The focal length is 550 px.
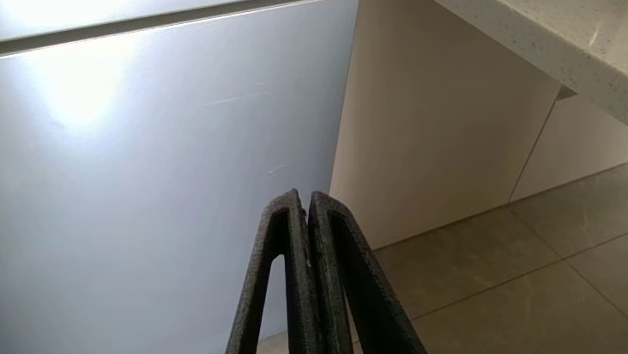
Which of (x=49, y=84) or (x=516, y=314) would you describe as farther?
(x=516, y=314)

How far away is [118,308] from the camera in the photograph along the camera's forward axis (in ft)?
2.961

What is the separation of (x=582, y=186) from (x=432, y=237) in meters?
0.520

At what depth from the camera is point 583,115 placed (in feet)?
4.554

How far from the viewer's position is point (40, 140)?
2.172ft

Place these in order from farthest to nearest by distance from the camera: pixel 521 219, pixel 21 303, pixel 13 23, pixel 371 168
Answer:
1. pixel 521 219
2. pixel 371 168
3. pixel 21 303
4. pixel 13 23

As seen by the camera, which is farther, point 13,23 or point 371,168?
point 371,168

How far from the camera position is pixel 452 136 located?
1191mm

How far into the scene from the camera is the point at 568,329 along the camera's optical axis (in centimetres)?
132.3

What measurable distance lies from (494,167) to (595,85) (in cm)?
80.1

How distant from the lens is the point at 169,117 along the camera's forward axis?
0.736 m

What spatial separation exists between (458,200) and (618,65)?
82.8cm

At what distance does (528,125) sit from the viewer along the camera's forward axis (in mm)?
1303

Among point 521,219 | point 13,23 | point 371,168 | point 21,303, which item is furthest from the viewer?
point 521,219

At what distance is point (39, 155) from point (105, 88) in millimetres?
120

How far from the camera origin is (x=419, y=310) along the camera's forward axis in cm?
131.8

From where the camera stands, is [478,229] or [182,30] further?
[478,229]

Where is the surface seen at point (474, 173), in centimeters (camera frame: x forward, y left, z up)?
(132.1, -36.0, 0.8)

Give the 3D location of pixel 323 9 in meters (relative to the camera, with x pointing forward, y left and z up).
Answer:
(0.760, -0.010, 0.219)

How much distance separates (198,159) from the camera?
80.2 cm

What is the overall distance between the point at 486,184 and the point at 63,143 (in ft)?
3.286

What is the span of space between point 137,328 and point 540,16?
2.552 ft

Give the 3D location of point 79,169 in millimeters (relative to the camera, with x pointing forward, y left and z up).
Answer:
(712, 310, 11)
